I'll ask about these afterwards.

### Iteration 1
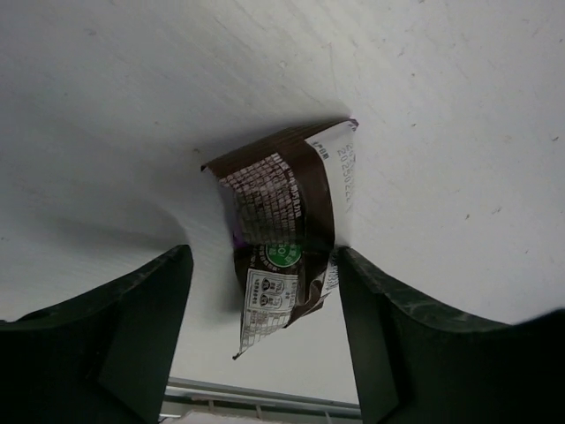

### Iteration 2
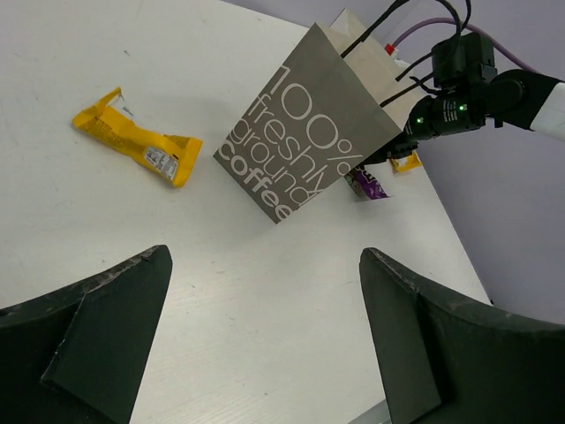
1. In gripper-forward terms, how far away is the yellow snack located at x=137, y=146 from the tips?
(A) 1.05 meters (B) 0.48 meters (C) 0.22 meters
C
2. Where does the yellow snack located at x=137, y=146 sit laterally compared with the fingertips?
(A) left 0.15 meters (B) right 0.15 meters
A

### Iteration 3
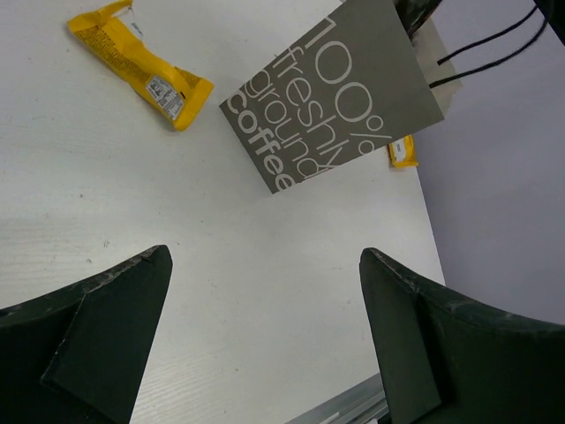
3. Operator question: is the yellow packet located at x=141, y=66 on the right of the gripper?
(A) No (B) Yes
A
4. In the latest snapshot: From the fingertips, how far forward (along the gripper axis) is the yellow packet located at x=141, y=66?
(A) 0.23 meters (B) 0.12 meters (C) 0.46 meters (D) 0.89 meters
A
